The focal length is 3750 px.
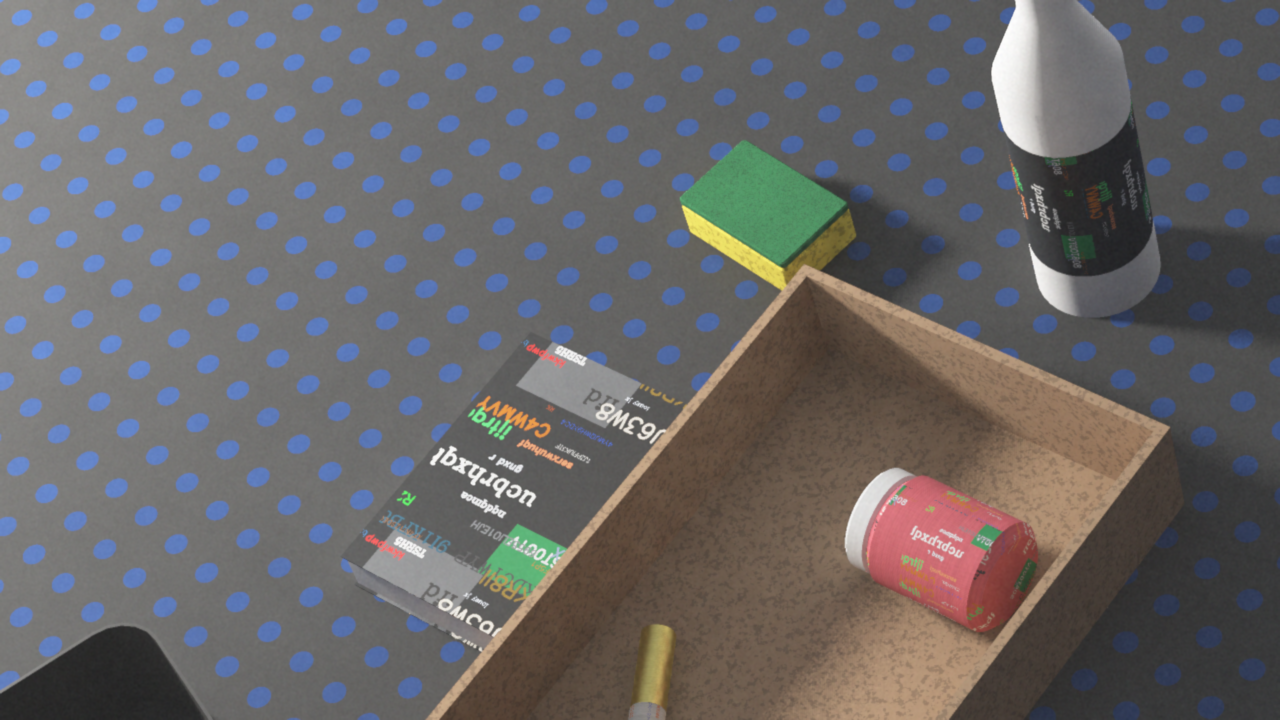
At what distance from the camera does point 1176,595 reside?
7.019 feet

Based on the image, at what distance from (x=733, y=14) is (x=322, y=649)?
1.766 ft

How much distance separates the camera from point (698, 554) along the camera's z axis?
2.229 meters

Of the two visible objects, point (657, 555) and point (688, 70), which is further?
point (688, 70)

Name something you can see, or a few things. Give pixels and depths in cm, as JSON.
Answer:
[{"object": "sponge", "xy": [767, 215], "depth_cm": 233.9}, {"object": "battery", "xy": [653, 673], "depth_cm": 215.8}]

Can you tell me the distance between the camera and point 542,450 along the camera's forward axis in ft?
7.439

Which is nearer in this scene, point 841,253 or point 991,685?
point 991,685

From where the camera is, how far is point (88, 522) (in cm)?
235.3

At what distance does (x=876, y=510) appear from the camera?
2.141 m

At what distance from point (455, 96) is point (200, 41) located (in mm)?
206

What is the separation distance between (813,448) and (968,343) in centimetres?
12.8

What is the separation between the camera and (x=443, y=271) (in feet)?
7.929

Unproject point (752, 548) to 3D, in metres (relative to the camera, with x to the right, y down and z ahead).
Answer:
(0.067, 0.112, 2.223)

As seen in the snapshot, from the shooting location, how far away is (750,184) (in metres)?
2.358

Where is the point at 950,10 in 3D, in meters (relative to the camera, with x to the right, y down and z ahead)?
(0.204, -0.229, 2.458)

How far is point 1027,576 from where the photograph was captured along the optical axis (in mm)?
2142

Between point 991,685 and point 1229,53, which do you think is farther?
point 1229,53

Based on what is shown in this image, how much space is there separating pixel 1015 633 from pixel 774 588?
0.627 feet
